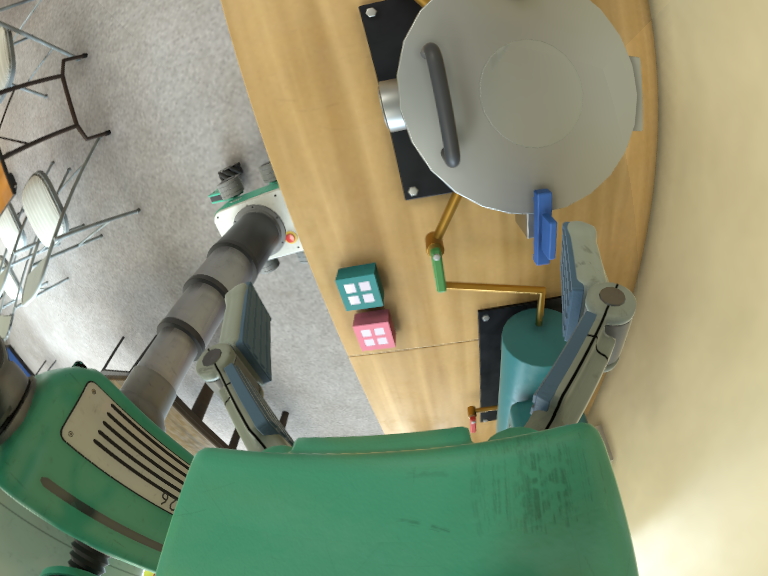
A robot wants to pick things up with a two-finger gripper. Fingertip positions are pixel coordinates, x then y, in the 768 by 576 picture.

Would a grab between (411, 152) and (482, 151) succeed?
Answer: Yes

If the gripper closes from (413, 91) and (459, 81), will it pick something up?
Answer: Yes

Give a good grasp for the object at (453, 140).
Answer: [[418, 107], [460, 100]]

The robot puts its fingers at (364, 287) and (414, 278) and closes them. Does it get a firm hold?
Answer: No

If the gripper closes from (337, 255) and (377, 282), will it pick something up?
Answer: No

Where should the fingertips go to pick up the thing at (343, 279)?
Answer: [[332, 268], [382, 269]]

